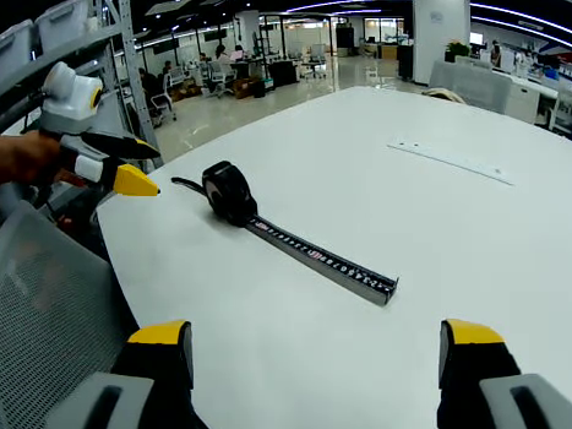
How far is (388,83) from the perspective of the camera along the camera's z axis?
409.4 cm

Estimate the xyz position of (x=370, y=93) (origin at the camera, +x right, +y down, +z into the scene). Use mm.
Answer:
(344, -506, 956)

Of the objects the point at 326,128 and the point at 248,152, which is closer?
the point at 248,152

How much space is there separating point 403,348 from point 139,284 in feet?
1.115

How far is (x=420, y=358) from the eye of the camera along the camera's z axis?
19.1cm

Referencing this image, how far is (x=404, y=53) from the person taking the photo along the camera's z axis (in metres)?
4.252

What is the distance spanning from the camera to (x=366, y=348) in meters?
0.213

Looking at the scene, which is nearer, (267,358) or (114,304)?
(267,358)

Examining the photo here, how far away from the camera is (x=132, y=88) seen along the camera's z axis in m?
0.823

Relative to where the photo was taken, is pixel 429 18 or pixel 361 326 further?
pixel 429 18

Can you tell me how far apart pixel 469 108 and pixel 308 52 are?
5.462m

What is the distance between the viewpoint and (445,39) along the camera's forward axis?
350.1 cm

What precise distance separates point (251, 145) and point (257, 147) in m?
0.030

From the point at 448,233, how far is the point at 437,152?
268mm

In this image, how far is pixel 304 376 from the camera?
0.663ft

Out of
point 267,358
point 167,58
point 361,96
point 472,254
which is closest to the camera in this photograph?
point 267,358

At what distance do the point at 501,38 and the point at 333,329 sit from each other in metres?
7.302

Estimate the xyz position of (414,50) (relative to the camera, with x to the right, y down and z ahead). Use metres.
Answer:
(2.563, -3.388, 4.068)

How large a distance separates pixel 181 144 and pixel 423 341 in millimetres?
3281

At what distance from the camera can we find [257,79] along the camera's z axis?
4.246 metres

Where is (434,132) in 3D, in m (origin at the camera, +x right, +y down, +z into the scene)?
(0.389, -0.216, 0.580)

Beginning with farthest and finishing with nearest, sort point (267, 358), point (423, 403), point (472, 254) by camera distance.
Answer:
point (472, 254), point (267, 358), point (423, 403)

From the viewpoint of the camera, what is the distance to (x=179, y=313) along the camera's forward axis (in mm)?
276
